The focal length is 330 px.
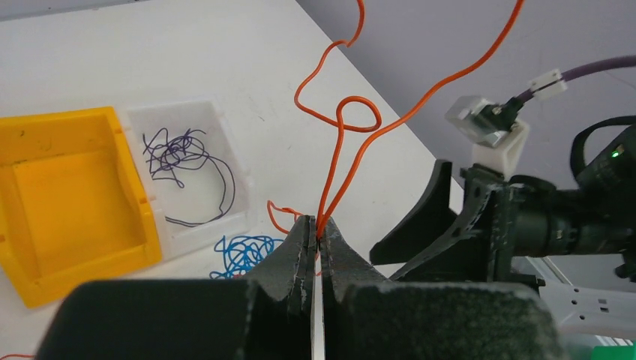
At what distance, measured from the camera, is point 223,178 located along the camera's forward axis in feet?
1.53

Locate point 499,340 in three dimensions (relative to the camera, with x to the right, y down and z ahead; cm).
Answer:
(1.6, 1.4, 2.9)

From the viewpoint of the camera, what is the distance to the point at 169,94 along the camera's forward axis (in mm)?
497

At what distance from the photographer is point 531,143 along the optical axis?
1.992 feet

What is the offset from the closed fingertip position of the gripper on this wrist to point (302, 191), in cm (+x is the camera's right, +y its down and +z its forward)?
(-2.7, -0.3, 36.9)

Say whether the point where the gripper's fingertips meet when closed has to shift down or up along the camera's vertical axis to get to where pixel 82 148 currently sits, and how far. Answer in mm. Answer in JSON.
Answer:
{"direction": "up", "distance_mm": 60}

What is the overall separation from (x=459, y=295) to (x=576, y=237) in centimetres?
28.6

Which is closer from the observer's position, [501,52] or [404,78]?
[501,52]

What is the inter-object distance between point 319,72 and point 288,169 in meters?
0.25

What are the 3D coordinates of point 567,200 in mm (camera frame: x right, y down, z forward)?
(197, 15, 253)

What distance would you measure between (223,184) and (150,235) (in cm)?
13.9

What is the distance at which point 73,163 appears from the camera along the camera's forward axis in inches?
15.54

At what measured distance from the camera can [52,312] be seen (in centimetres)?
32.6

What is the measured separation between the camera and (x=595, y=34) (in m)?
0.48

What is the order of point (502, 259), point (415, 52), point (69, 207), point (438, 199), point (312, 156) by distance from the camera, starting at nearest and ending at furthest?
point (502, 259) → point (438, 199) → point (69, 207) → point (312, 156) → point (415, 52)

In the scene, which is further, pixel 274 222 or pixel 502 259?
pixel 274 222

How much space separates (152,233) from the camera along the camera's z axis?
0.34 m

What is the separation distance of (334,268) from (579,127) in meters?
0.65

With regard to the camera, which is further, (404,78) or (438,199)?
(404,78)

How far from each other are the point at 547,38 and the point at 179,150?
606 millimetres

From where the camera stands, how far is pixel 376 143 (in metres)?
0.64

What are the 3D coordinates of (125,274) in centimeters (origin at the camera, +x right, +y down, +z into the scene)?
(-22.3, 10.6, 36.7)

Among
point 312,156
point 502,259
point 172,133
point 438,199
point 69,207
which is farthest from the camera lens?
point 312,156

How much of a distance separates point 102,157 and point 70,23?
9.41 inches

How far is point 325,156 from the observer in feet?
1.87

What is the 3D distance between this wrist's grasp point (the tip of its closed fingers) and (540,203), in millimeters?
203

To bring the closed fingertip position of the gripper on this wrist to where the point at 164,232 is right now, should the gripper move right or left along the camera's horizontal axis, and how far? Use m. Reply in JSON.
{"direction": "left", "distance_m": 0.169}
